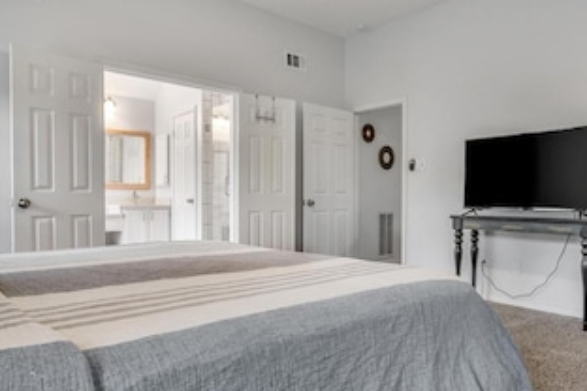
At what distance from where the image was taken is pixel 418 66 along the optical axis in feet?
15.0

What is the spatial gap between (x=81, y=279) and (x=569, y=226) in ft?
9.75

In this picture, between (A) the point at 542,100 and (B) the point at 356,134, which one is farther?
(B) the point at 356,134

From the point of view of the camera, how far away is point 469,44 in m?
4.08

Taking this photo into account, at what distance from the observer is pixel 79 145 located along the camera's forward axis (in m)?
3.69

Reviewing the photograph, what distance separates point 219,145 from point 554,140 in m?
3.74

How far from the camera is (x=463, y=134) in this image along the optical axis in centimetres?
411

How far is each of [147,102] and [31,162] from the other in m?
3.11

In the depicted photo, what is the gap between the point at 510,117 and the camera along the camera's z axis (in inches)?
146

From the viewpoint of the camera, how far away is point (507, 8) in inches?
148

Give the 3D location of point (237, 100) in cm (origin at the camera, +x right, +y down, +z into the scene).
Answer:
(-49, -93, 456)

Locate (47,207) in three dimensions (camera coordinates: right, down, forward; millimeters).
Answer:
(-1710, 95, 3547)

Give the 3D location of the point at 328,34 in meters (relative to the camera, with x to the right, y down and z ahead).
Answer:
(0.48, -1.92, 5.36)

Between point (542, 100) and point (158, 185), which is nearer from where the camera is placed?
point (542, 100)

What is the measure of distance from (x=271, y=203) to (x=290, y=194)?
26 cm

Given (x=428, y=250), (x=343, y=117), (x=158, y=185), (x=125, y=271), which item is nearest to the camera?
(x=125, y=271)

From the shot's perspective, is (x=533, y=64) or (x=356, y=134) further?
(x=356, y=134)

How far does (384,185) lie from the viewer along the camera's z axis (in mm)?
5968

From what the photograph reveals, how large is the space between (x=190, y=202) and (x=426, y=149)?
9.48ft

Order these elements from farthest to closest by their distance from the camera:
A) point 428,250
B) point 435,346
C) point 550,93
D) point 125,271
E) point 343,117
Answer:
point 343,117 → point 428,250 → point 550,93 → point 125,271 → point 435,346

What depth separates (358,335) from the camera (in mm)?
1020

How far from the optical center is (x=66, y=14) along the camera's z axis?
3766mm

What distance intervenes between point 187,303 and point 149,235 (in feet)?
17.1
